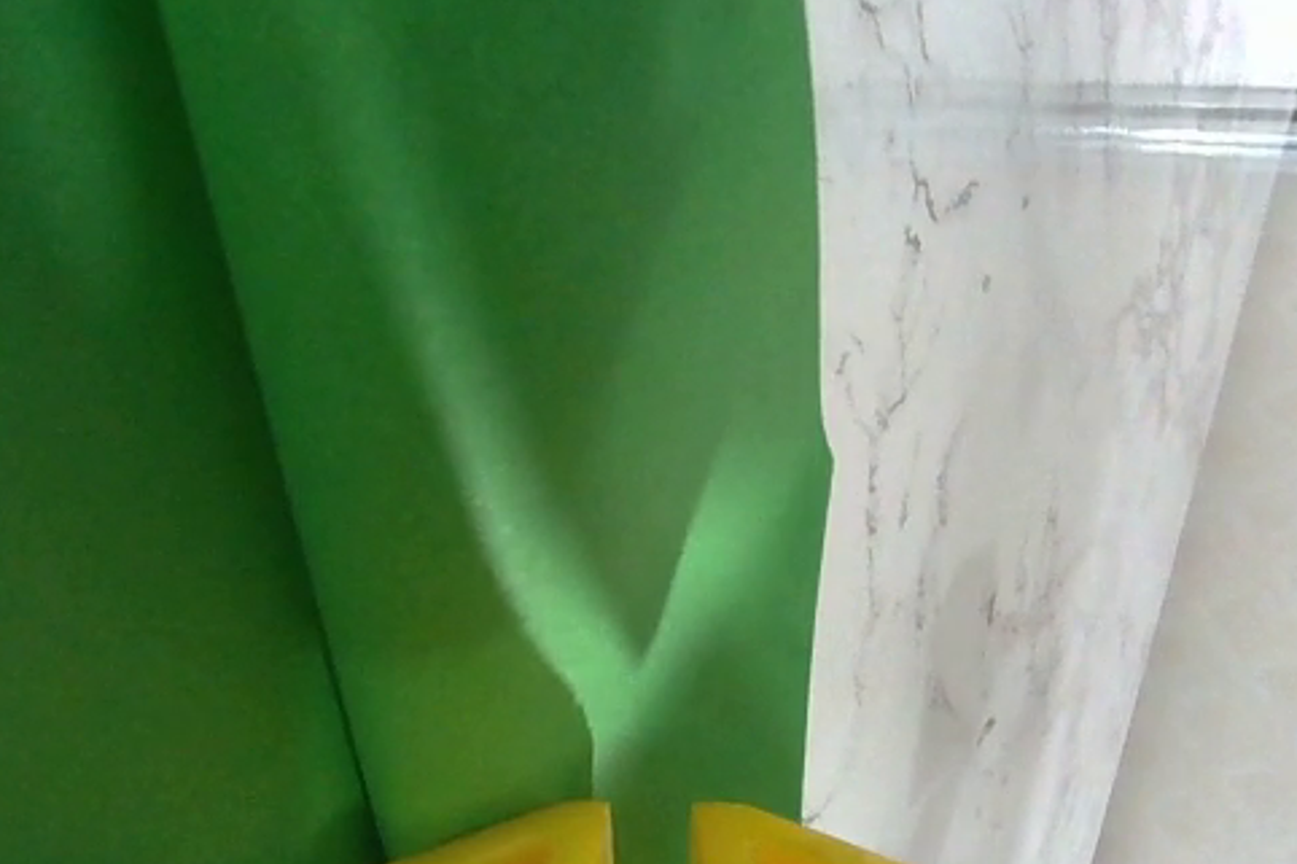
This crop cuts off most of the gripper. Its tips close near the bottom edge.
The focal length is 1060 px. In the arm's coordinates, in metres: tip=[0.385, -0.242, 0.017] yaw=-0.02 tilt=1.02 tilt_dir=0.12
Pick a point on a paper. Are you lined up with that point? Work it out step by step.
Paper: pixel (321, 372)
Going straight down, the gripper lands at: (614, 841)
Offset right in the picture ≈ -0.022 m
Offset up in the picture ≈ 0.049 m
Picture right, in the arm's axes = (cos(yaw), sin(yaw)) = (cos(-0.02), sin(-0.02)) = (1.000, -0.020)
Picture up, in the arm's axes = (-sin(yaw), cos(yaw)) = (0.020, 1.000)
Move = offset right × picture right + offset up × picture up = -0.022 × (1.000, -0.020) + 0.049 × (0.020, 1.000) = (-0.021, 0.049) m
Target = tip + move = (0.385, -0.242) + (-0.021, 0.049) = (0.364, -0.193) m
Length of the move = √((-0.021)² + 0.049²) = 0.053 m
Lined up (within 0.02 m)? 0.053 ≥ 0.02, so no
